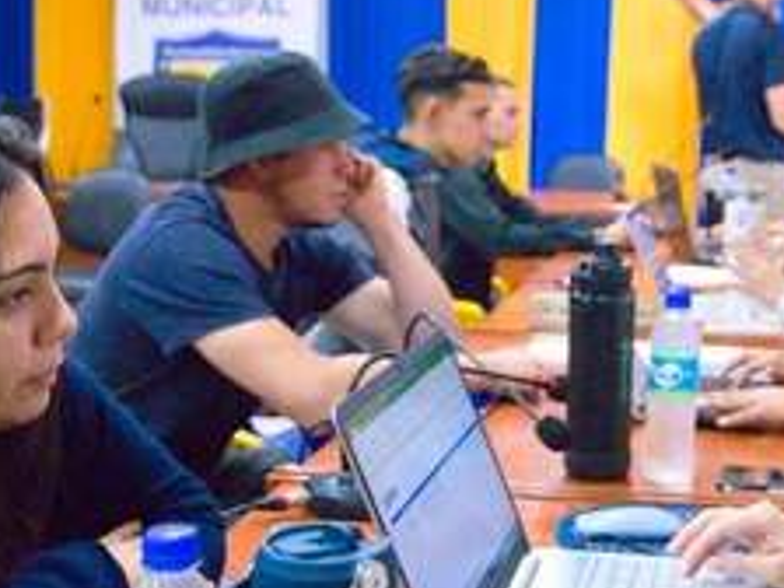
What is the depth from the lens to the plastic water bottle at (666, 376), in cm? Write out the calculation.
Edges: (678, 284), (663, 492)
Actual size across the line of sight ≈ 26.6 cm
Size in pixels = sqrt((678 - 663)^2 + (492 - 284)^2) = 209 px
Focal length ≈ 1410 px
Depth = focal length * actual size / size in pixels = 1410 * 26.6 / 209 = 179.5 cm
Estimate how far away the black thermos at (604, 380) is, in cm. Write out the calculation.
Edges: (602, 249), (599, 482)
Actual size across the line of sight ≈ 29.2 cm
Size in pixels = sqrt((602 - 599)^2 + (482 - 249)^2) = 233 px
Depth = focal length * actual size / size in pixels = 1410 * 29.2 / 233 = 176.7 cm
